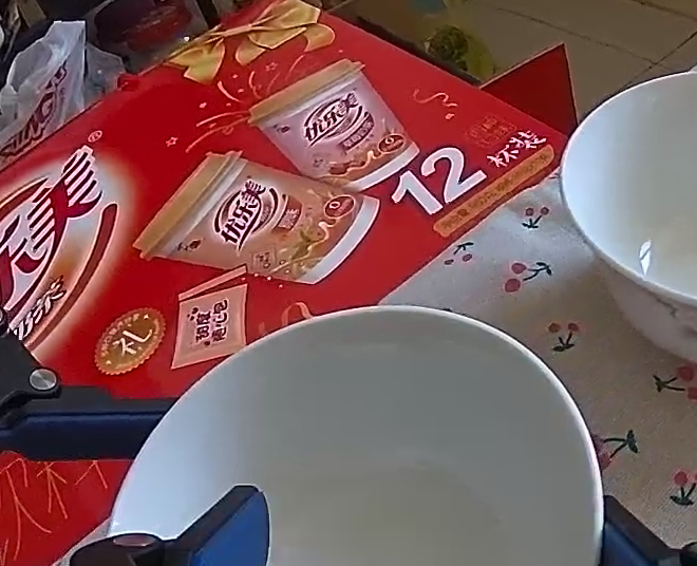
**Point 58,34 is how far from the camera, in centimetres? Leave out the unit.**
93

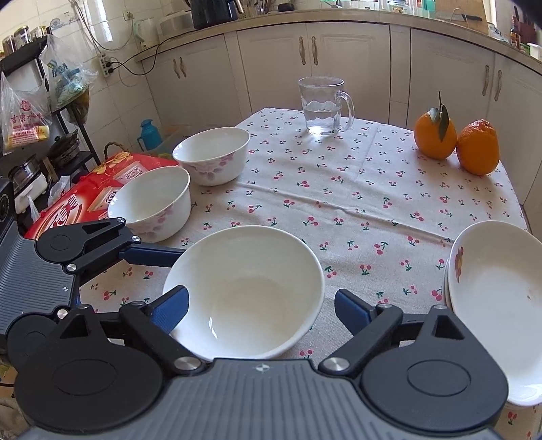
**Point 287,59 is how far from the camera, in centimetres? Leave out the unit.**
100

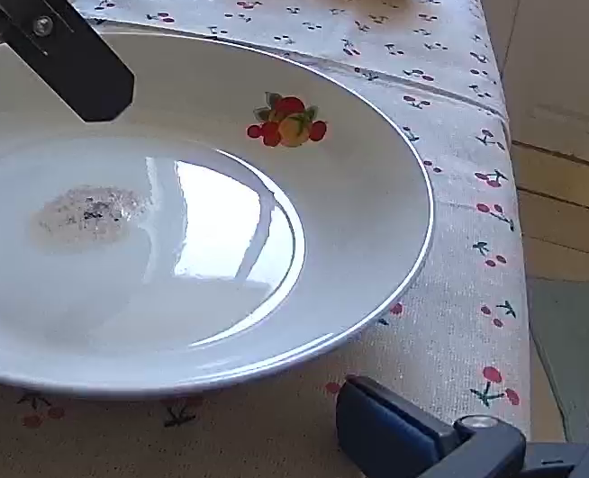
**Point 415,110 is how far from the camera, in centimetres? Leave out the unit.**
32

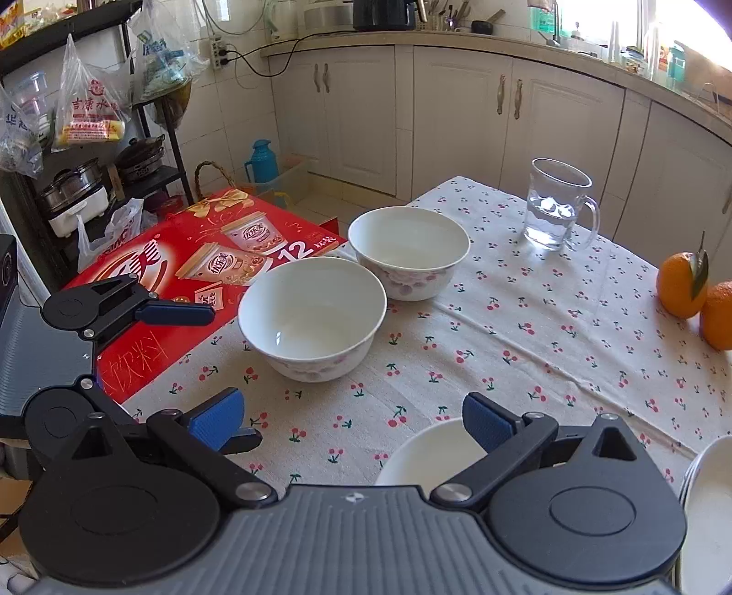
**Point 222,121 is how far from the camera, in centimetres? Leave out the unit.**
140

